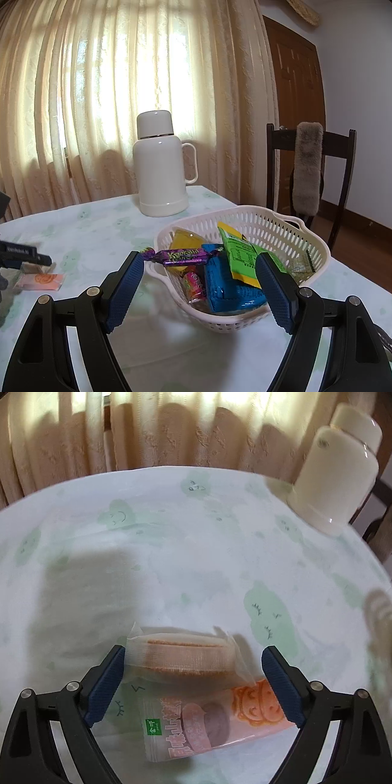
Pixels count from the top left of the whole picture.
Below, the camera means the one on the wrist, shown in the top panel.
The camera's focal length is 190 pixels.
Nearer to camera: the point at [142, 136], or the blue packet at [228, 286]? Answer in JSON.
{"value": "blue packet at [228, 286]"}
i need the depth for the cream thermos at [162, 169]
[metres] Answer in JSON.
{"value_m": 0.41}
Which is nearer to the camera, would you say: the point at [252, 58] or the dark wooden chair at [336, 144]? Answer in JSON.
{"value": "dark wooden chair at [336, 144]"}
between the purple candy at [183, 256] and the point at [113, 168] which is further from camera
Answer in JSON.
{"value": "point at [113, 168]"}
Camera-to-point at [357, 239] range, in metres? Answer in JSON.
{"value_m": 1.32}
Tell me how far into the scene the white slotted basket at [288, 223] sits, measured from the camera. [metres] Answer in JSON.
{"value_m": 0.21}
